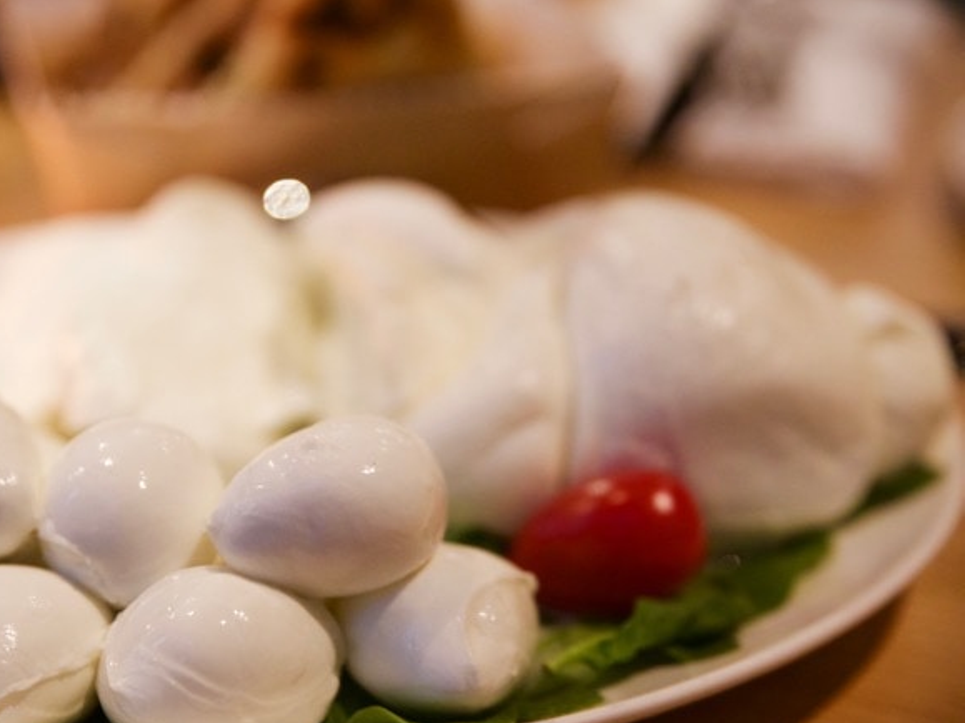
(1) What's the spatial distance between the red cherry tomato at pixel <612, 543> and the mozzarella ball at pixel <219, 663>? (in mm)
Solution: 94
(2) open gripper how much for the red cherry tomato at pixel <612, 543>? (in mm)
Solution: 27
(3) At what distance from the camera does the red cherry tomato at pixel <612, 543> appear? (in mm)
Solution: 390
